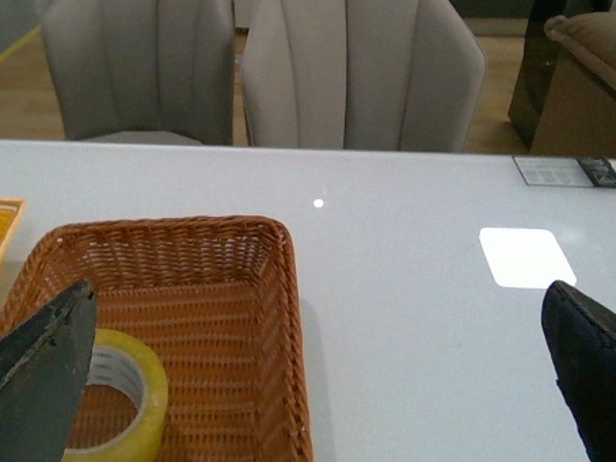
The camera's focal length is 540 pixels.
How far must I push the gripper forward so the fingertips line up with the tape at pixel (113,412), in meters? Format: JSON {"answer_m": 0.200}
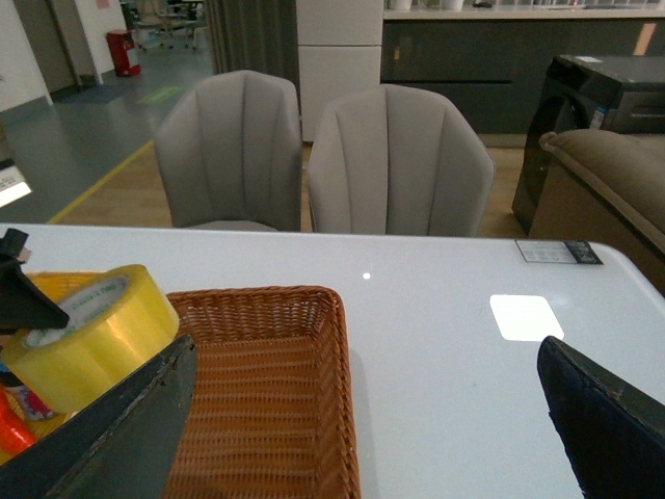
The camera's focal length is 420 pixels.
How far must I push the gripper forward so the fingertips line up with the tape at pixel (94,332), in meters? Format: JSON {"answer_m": 0.116}
